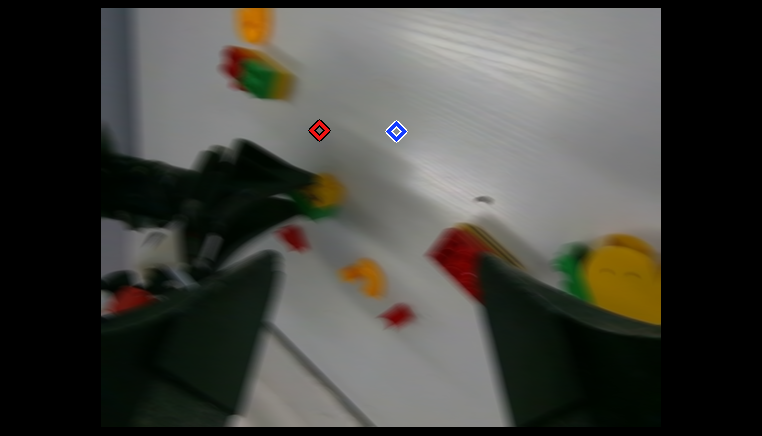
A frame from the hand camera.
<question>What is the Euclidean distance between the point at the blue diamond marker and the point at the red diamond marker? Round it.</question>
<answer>10 centimetres.</answer>
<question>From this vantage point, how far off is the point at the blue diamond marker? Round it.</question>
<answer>32 centimetres.</answer>
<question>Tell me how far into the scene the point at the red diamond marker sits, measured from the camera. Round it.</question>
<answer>37 centimetres.</answer>
